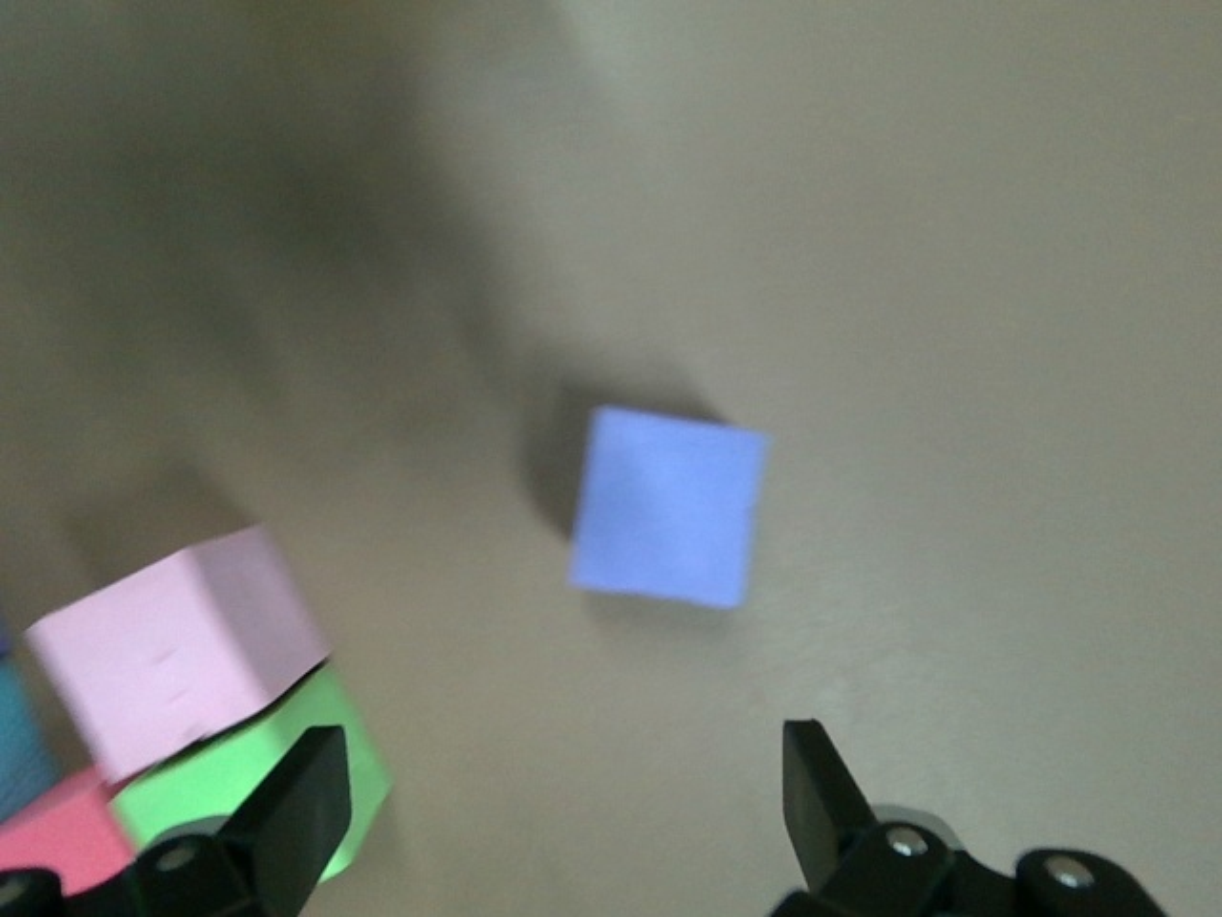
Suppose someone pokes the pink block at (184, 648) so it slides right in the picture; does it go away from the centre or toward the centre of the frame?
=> Toward the centre.
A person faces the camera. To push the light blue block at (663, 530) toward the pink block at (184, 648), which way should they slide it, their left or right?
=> Right.
